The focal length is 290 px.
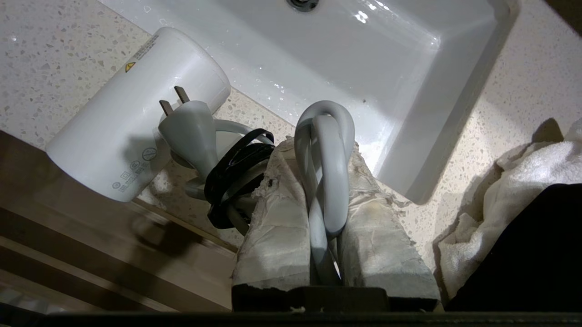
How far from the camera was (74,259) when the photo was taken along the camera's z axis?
683mm

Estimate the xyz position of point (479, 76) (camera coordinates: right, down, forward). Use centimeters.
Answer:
(24.4, -11.5, 37.5)

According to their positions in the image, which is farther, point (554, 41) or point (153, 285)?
point (153, 285)

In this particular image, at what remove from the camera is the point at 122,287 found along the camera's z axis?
702 mm

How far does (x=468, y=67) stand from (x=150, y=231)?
2.520 feet

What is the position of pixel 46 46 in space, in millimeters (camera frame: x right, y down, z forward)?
(-205, -99, 239)

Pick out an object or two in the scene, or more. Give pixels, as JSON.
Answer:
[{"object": "bundled cord", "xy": [325, 150]}]

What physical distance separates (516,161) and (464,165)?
0.067m

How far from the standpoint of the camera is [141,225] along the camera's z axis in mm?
741

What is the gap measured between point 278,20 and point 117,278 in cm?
69.8

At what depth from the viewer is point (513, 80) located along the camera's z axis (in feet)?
1.207

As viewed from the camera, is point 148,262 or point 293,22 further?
point 148,262

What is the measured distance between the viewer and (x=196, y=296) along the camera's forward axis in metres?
0.783

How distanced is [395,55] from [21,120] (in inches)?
19.65

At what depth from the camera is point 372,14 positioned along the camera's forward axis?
1.586 ft

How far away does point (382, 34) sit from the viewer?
19.32 inches

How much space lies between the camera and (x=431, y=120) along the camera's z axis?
42.1cm

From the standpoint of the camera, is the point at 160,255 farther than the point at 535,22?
Yes
